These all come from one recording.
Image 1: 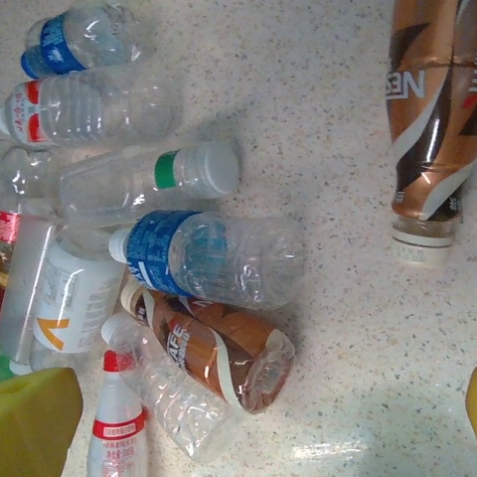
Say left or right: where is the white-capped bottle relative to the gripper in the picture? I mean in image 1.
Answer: left
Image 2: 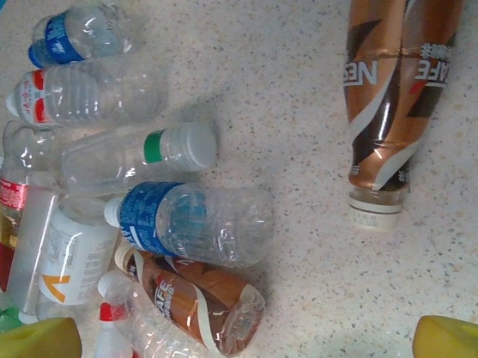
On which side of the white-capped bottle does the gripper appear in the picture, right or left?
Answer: right
